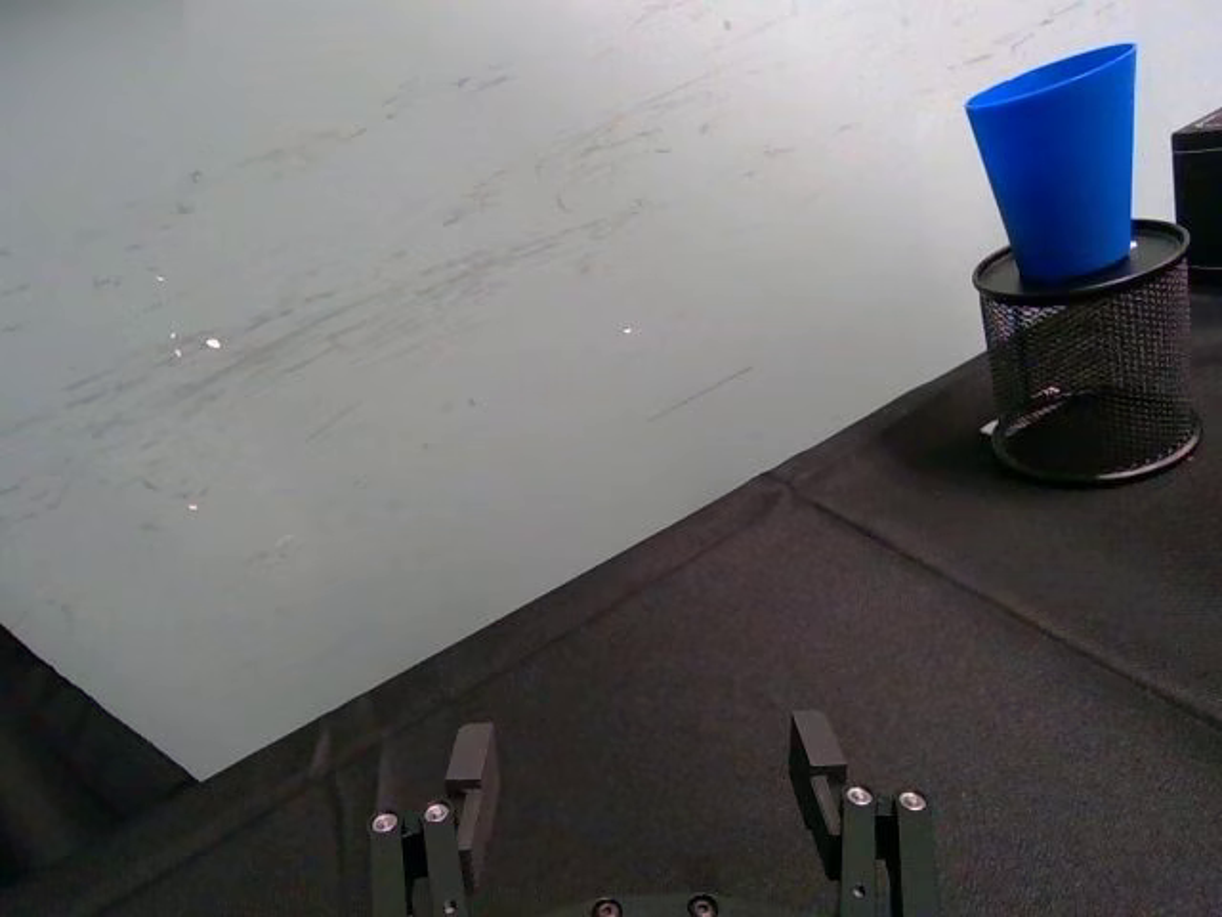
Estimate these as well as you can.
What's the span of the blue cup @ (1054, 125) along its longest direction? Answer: about 9.3cm
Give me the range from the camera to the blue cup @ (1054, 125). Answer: about 29.4cm
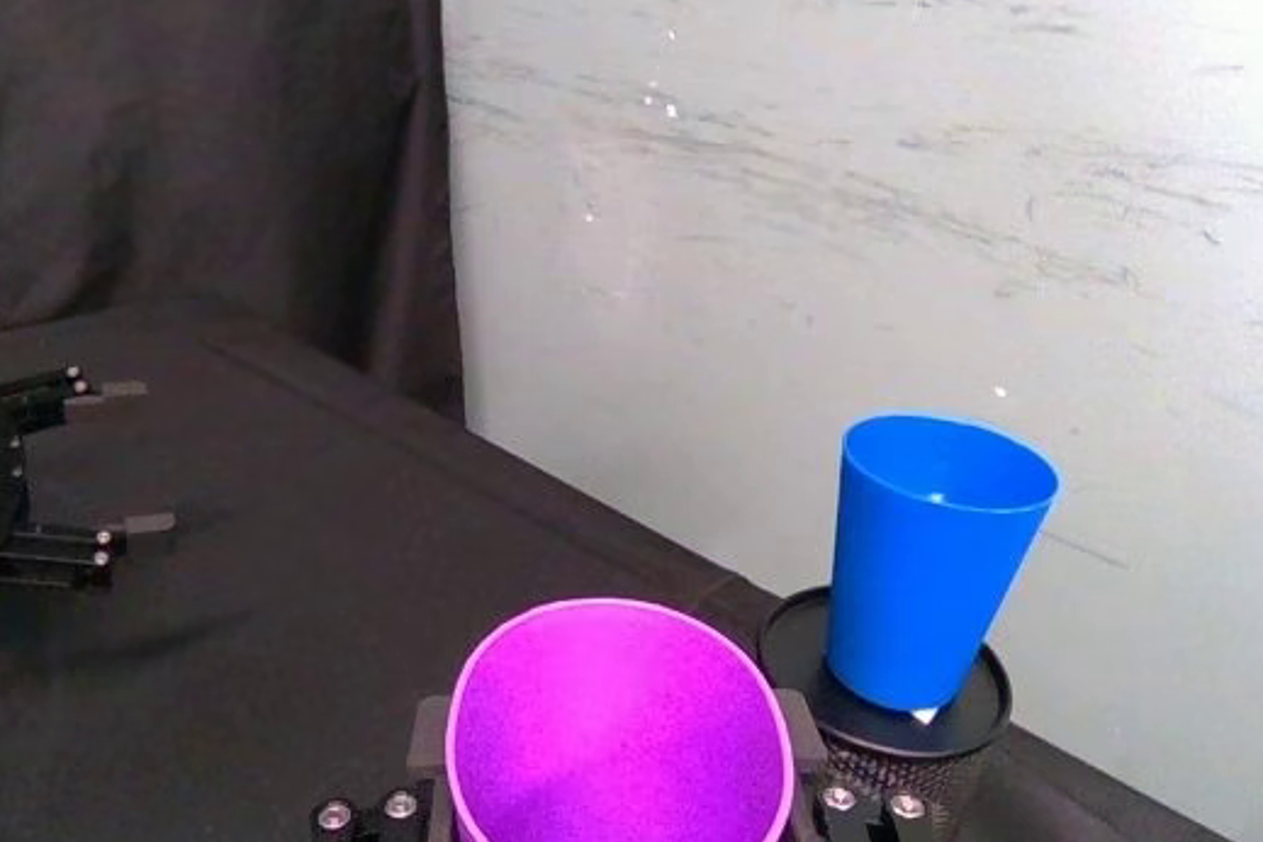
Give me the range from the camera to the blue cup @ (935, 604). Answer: about 28.1cm
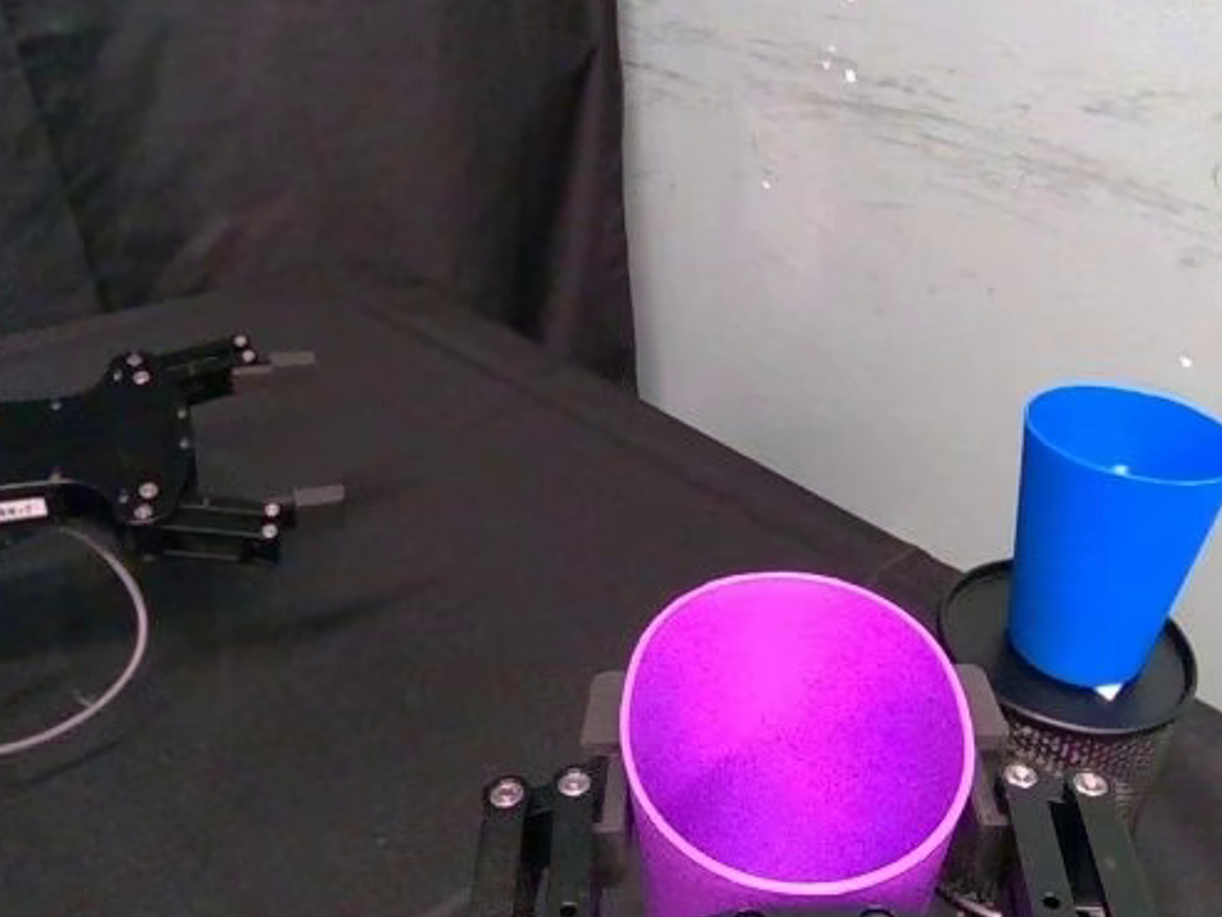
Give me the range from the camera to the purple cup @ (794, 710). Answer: about 16.9cm
